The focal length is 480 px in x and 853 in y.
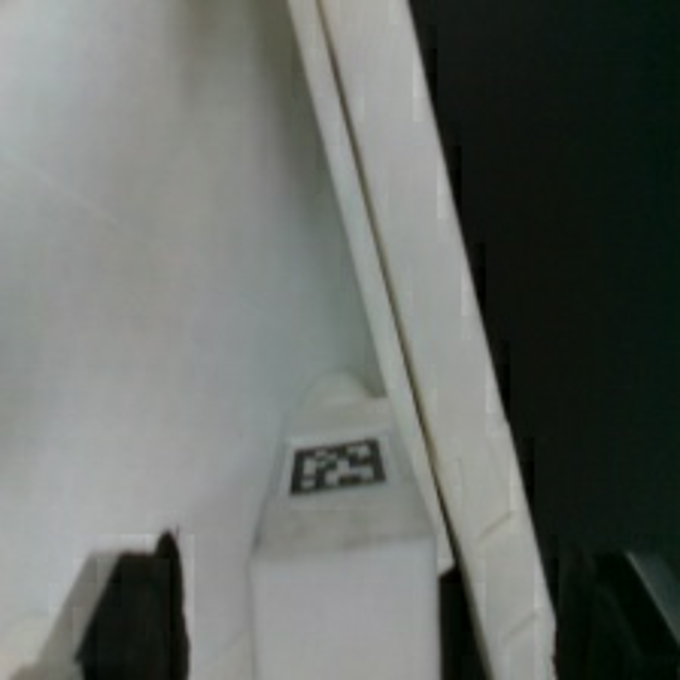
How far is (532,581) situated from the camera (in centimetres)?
13.9

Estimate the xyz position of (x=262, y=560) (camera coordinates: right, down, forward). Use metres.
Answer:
(-0.014, 0.021, 0.080)

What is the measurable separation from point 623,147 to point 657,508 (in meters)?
0.072

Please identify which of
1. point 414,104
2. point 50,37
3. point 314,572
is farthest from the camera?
point 50,37

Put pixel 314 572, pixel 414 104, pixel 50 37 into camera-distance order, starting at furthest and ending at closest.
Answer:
1. pixel 50 37
2. pixel 414 104
3. pixel 314 572

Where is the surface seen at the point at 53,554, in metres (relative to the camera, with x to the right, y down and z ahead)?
(-0.098, 0.042, 0.162)

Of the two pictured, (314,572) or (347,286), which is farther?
(347,286)

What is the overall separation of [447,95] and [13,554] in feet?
0.550

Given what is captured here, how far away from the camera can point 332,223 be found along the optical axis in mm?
155

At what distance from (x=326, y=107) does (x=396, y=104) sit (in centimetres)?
1.8

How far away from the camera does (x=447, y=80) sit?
153 millimetres

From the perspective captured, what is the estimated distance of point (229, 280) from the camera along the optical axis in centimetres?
15.6

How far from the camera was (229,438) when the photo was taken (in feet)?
0.527

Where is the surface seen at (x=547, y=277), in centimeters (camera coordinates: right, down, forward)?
(6.8, -1.1, 16.0)

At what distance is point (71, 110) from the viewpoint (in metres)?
0.149

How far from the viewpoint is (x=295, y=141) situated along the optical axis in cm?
15.2

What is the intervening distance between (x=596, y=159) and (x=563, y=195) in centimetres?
1.2

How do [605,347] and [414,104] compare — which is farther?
[605,347]

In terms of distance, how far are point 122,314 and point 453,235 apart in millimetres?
105

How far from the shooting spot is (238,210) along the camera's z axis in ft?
0.505

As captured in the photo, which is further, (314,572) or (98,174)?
(98,174)

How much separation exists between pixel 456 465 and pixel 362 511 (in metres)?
0.056

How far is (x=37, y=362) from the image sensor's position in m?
0.156
